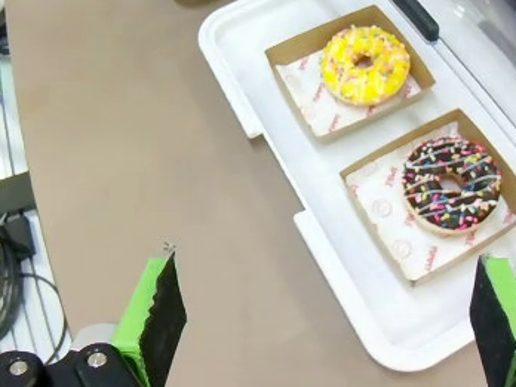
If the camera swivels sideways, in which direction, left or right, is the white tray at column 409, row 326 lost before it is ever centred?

left

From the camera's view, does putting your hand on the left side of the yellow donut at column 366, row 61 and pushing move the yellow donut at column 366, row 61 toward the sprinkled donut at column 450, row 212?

yes

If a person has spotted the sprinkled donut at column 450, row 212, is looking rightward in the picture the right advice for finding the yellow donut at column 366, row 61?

no

